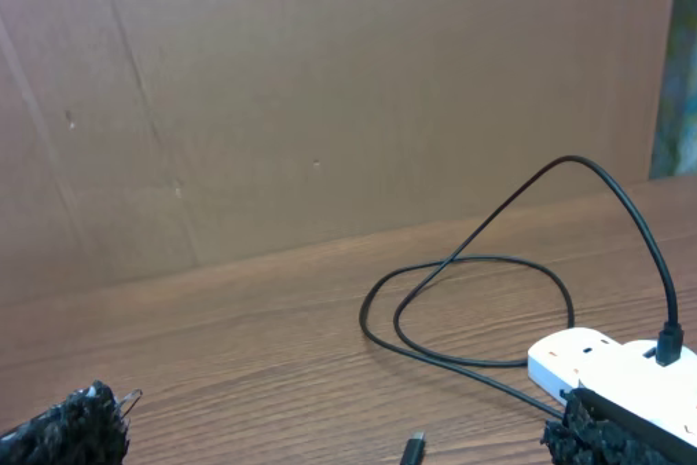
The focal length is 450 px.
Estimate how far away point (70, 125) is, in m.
0.56
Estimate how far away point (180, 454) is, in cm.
33.3
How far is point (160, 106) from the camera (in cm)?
55.8
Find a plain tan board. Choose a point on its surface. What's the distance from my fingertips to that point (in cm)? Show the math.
Where the fingertips would meet: pixel (347, 410), depth ~ 9.5 cm
Plain tan board: pixel (359, 117), depth ~ 58.1 cm
Forward = object depth - fingertip depth = 58.1 - 9.5 = 48.6 cm
Right of the fingertips ~ 1.5 cm
Down from the fingertips ~ -20.2 cm
Total distance = sqrt(forward**2 + right**2 + down**2) = sqrt(48.6**2 + 1.5**2 + (-20.2)**2) = 52.7 cm
